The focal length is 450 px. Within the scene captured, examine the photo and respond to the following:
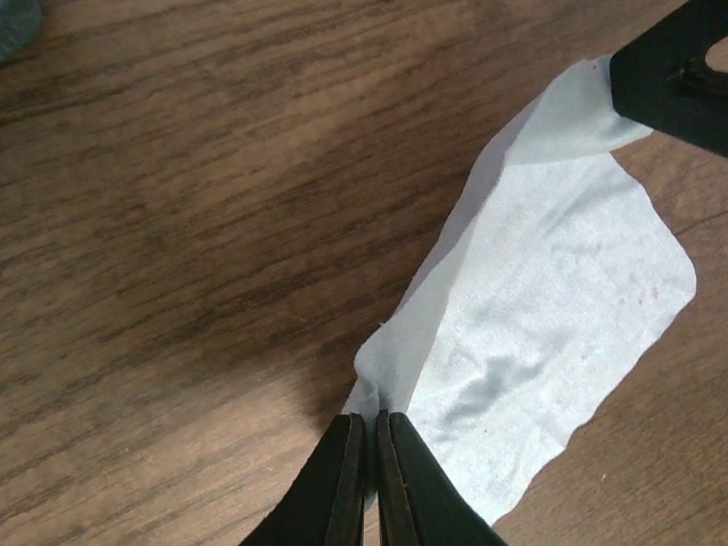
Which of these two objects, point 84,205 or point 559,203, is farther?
point 559,203

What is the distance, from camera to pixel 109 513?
4.90 inches

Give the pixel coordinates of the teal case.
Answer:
(14, 23)

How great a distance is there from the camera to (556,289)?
0.488ft

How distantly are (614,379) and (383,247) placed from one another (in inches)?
3.95

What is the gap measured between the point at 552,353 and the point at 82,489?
148 mm

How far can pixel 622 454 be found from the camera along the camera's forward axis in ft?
0.546

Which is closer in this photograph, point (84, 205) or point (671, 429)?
point (84, 205)

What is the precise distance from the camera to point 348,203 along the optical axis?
131 mm

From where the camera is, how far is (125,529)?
0.126 meters

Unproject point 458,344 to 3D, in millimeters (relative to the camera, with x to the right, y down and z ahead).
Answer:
(29, 21, 142)

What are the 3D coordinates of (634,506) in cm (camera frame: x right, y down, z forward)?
(10.3, 8.9, 17.1)

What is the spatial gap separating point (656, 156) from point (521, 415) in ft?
0.335

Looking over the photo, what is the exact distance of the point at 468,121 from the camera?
136 millimetres

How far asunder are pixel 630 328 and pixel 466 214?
0.077 metres

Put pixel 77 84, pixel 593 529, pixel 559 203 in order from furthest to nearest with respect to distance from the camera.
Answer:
pixel 593 529, pixel 559 203, pixel 77 84

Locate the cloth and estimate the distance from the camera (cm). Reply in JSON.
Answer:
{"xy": [546, 307], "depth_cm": 14.9}

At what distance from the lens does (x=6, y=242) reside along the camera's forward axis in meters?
0.111

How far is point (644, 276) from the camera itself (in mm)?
158
